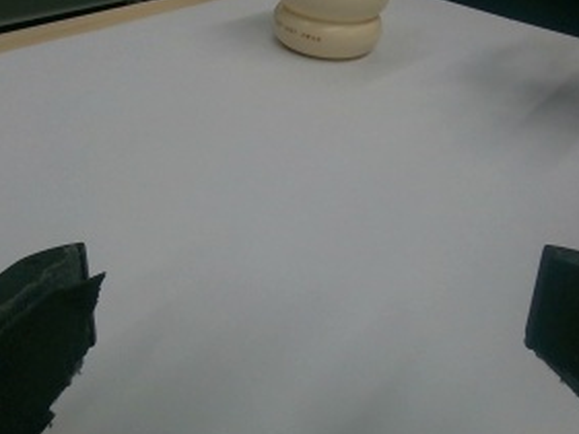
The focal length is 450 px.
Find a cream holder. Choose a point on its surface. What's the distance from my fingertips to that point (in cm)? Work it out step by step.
Where the fingertips would meet: at (310, 255), depth ≈ 11.2 cm
Cream holder: at (328, 21), depth ≈ 37.5 cm
Forward = object depth − fingertip depth = 37.5 − 11.2 = 26.3 cm
Right of the fingertips ≈ 4.1 cm
Down from the fingertips ≈ -18.2 cm
Distance = √(forward² + right² + down²) = √(26.3² + 4.1² + (-18.2)²) = 32.2 cm
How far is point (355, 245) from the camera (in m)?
0.228
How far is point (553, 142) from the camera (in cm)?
32.5
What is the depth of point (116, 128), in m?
0.289
